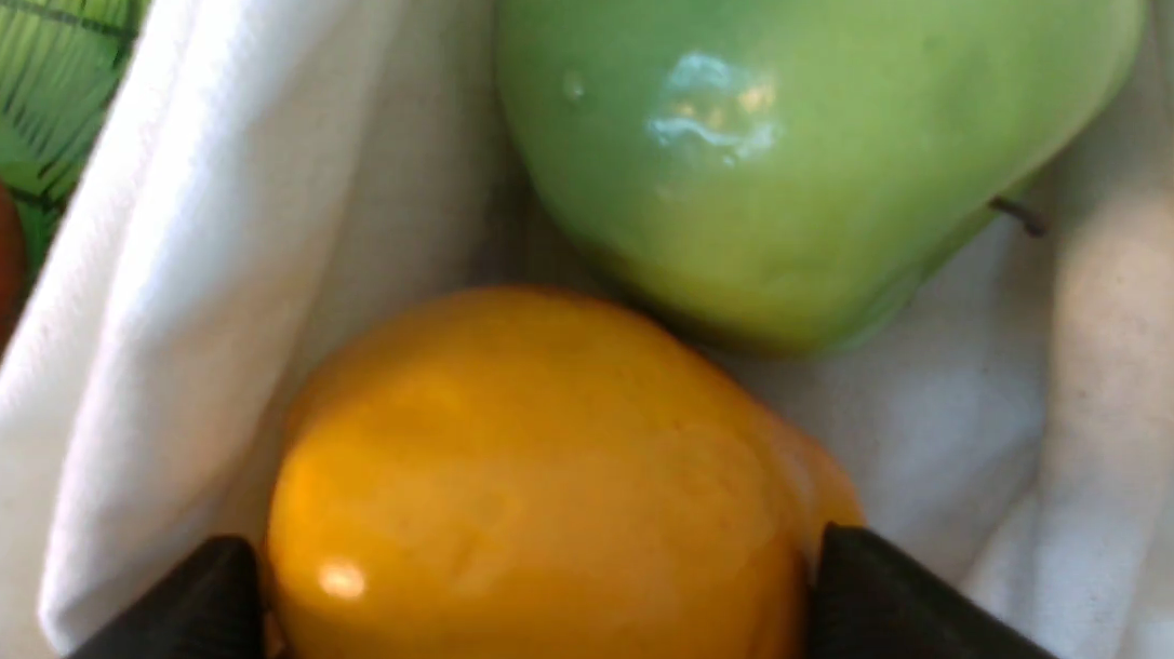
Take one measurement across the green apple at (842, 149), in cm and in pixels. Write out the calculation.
Physical size ≈ 5.5 cm
Opposite edges: (520, 149), (1059, 149)
Size in the image = 1059 - 520 = 539 px
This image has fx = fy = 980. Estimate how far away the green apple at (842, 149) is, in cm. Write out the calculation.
Distance from the camera = focal length · physical size / size in the image = 980 · 5.5 / 539 = 10.0 cm
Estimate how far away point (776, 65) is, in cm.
9.2
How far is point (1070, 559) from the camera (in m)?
0.14
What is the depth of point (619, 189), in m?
0.10
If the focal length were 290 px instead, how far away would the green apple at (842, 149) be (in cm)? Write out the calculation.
Distance from the camera = focal length · physical size / size in the image = 290 · 5.5 / 539 = 3.0 cm
